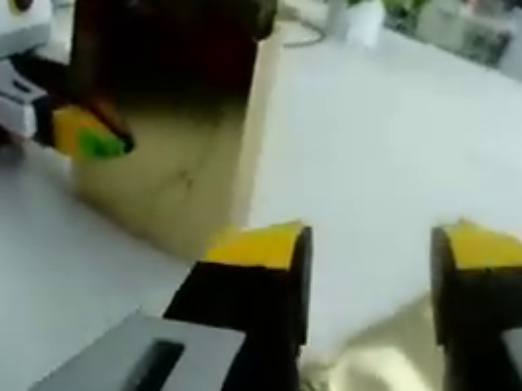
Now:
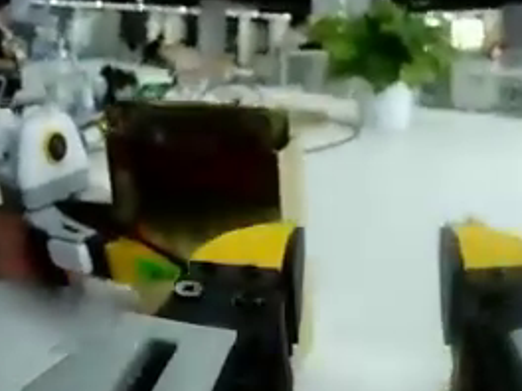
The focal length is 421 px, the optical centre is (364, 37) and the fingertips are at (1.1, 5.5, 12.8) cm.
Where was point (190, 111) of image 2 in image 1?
out of view
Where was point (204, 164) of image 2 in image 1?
[177, 39]
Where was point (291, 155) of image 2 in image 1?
[271, 47]
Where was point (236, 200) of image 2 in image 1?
[204, 82]
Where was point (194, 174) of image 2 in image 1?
[164, 48]
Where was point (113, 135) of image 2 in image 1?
out of view
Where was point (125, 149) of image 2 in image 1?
[95, 9]
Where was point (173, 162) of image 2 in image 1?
[143, 32]
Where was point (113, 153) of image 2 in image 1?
[81, 11]
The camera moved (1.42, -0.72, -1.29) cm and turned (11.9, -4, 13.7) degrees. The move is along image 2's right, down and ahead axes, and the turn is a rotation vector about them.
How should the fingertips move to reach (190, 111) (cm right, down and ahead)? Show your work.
In image 1: out of view, so can't triangulate
Estimated depth ≈ 21.4 cm
Right of the camera ≈ -9.6 cm
Down from the camera ≈ 4.0 cm
Offset = (right, down, depth) − fingertips = (-9.6, 4.0, 21.4) − (1.1, 5.5, 12.8) = (-10.7, -1.5, 8.6) cm
Would the fingertips close on that exact spot? no
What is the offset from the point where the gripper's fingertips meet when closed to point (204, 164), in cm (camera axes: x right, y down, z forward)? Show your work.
In image 1: (177, 39)
Lens distortion: too large to triangulate
Estimated depth ≈ 20.9 cm
Right of the camera ≈ -8.7 cm
Down from the camera ≈ 6.9 cm
Offset = (right, down, depth) − fingertips = (-8.7, 6.9, 20.9) − (1.1, 5.5, 12.8) = (-9.8, 1.4, 8.1) cm
Would the fingertips close on that exact spot? no
